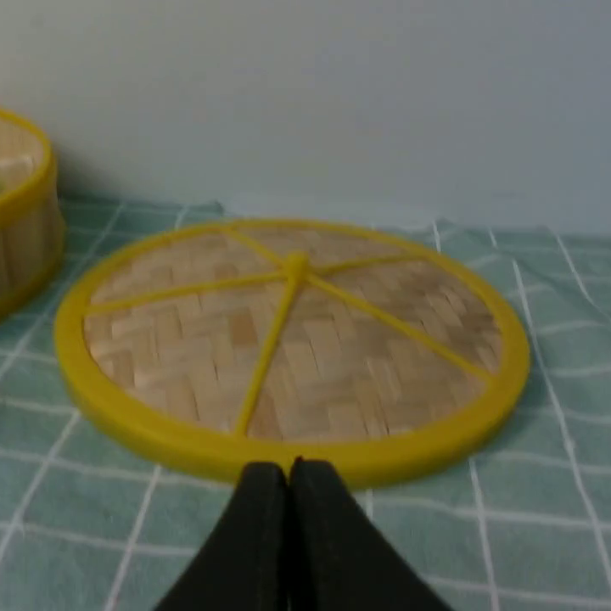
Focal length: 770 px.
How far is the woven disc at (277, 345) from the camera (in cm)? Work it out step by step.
Actual span ≈ 24.9 cm
Edges: (60, 354), (521, 336)
Span in pixels = sqrt((521 - 60)^2 + (354 - 336)^2) = 461 px
Distance from the camera = focal length * actual span / span in pixels = 770 * 24.9 / 461 = 41.6 cm
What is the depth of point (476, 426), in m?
0.360
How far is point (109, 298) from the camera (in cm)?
43.8
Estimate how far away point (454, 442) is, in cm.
35.1
